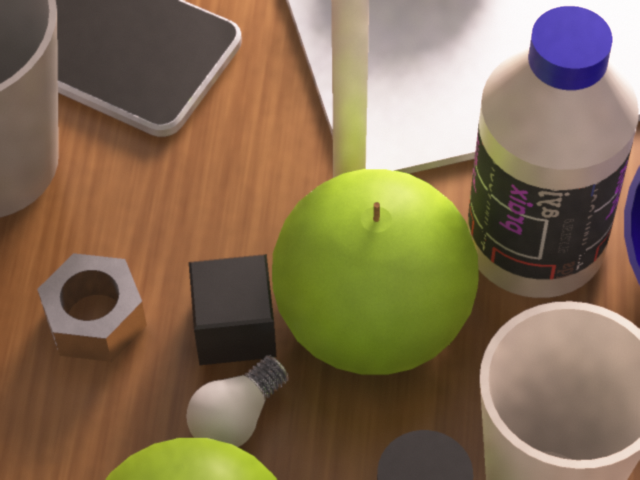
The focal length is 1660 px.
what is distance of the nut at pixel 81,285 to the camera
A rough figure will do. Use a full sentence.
The distance from the camera to the nut at pixel 81,285 is 70 cm.
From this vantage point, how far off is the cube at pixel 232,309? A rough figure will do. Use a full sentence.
The picture puts the cube at pixel 232,309 at a depth of 67 cm.
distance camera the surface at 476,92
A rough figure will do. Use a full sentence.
The surface at 476,92 sits 76 cm from the camera.
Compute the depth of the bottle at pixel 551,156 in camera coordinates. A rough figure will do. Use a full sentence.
Along the camera's viewing axis, the bottle at pixel 551,156 is 63 cm out.
